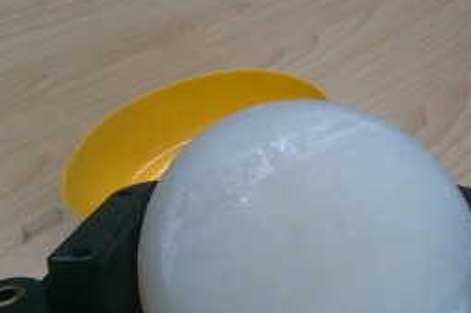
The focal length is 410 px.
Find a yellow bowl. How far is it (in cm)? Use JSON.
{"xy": [146, 133], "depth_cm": 19.2}
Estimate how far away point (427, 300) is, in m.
0.067
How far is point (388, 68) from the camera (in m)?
0.301
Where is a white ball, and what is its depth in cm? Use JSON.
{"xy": [311, 261], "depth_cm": 6.8}
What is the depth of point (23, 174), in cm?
22.1
